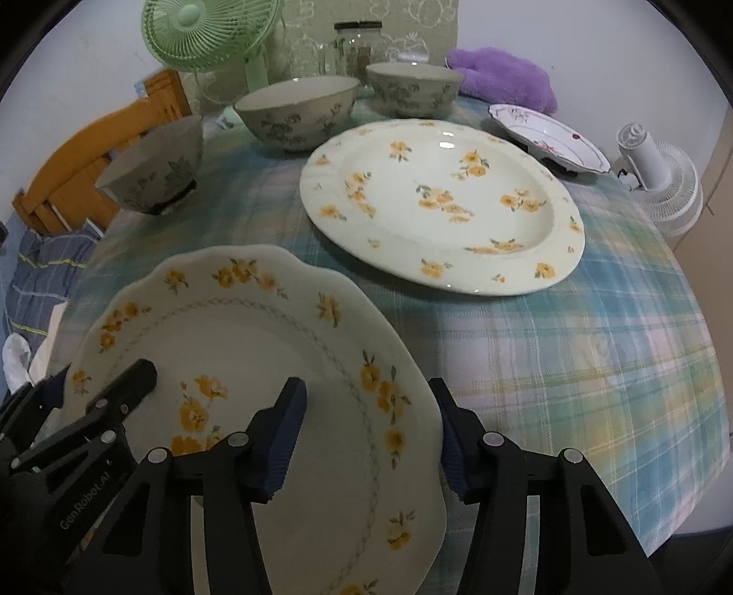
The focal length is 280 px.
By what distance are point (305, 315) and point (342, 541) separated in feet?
0.334

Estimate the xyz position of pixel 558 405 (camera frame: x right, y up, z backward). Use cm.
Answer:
(10.5, -5.0, -12.1)

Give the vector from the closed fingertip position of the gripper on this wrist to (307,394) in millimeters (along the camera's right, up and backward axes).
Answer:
(-26, 0, 9)

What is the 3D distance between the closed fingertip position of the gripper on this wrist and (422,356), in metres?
0.033

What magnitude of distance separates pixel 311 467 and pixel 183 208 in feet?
0.829

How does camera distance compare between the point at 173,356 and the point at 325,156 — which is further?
the point at 325,156

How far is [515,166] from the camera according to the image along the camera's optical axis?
0.628 ft

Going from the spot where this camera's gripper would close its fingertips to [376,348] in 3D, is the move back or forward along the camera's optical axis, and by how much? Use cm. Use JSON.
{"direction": "back", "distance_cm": 2.1}

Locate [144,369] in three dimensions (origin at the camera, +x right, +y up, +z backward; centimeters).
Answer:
(-11.8, -3.0, -11.6)

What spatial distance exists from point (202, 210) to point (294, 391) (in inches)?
7.98

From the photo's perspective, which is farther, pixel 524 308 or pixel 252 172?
pixel 252 172

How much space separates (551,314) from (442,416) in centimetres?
11.4

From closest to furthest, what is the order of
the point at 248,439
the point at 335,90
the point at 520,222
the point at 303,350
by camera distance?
the point at 248,439, the point at 303,350, the point at 520,222, the point at 335,90

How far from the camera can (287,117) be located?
0.185 metres

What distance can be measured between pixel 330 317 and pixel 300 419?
0.147 feet

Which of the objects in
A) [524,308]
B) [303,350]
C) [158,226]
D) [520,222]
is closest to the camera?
[303,350]

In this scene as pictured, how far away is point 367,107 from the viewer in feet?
1.062

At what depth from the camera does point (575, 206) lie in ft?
0.521

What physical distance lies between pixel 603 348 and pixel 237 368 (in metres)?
0.221

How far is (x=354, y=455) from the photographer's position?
0.104m

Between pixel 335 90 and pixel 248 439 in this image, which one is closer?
pixel 248 439

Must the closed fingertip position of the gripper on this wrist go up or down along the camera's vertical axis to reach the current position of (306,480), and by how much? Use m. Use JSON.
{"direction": "down", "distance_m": 0.035}

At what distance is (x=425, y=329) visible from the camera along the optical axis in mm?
148

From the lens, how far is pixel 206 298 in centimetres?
13.9

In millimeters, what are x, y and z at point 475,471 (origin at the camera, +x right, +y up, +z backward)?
(31, -45, -66)

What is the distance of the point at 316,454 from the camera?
4.27 inches

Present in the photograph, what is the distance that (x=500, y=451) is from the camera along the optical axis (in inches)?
2.68
